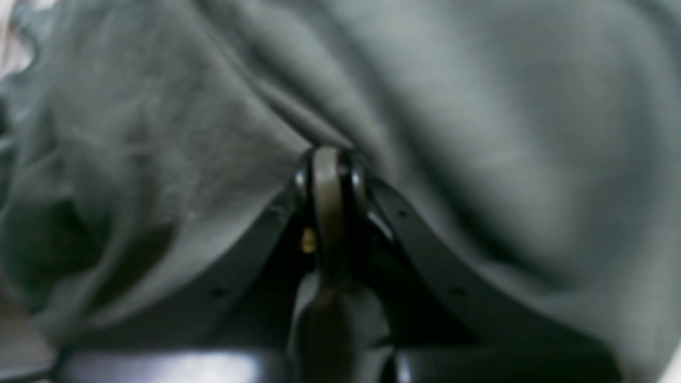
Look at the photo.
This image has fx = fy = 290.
> Would you say the surface at column 549, row 117 sits under 7 cm away from the camera? True or false?
false
> I need to know which is nearer the camera, the surface at column 297, row 207 or the surface at column 207, row 291.
the surface at column 207, row 291
> what is distance of the surface at column 205, row 276 to the camera
Use cm.
6.1 cm
> I'd like to know the distance between the surface at column 207, row 291 and the surface at column 443, row 270. Use cm.
4.8 cm
> Is the surface at column 549, row 116 more in the foreground than the surface at column 541, row 367? True or false?
false
> Judging from the image, how far is the surface at column 541, row 367 from the surface at column 549, row 117 (cm)?
10.4 cm
